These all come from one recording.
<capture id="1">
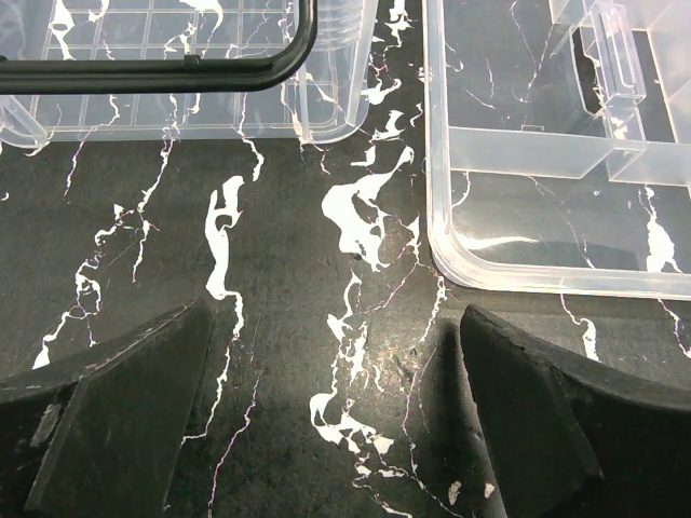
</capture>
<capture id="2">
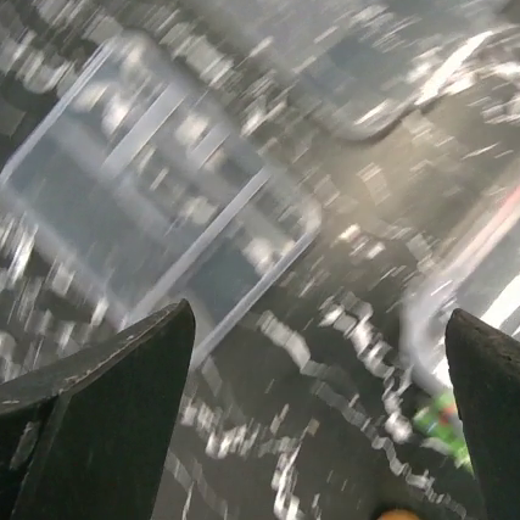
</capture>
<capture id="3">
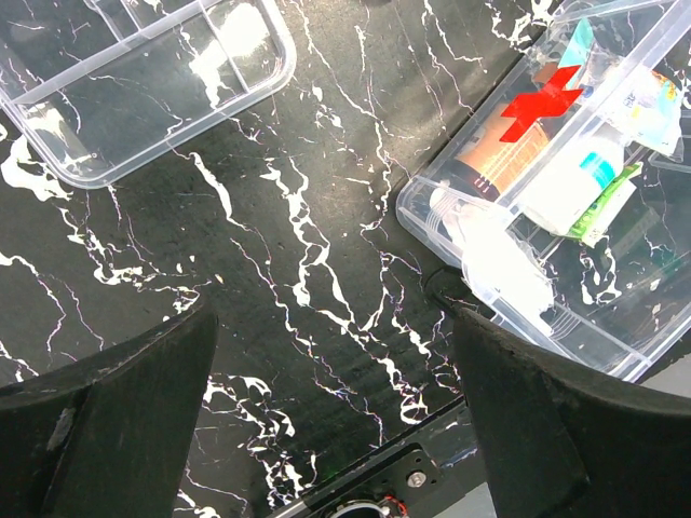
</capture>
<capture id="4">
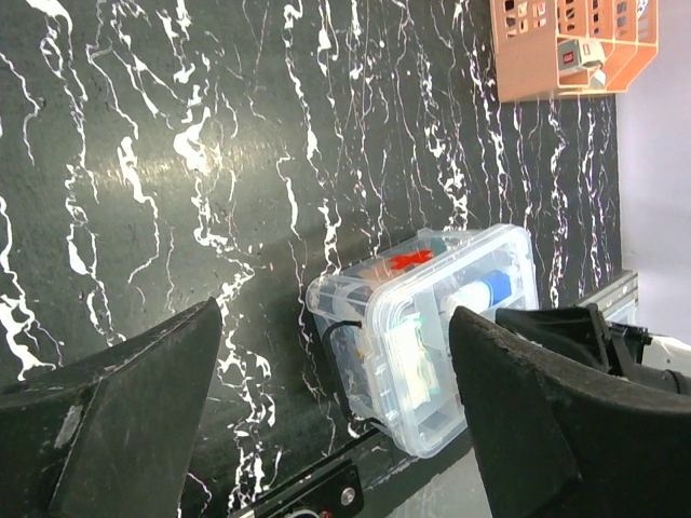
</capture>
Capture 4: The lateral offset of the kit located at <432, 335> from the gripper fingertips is 9 cm right.
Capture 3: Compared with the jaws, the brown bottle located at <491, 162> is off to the right.
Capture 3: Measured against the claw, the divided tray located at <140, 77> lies left.
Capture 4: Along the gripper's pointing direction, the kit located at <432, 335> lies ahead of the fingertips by 11 cm.
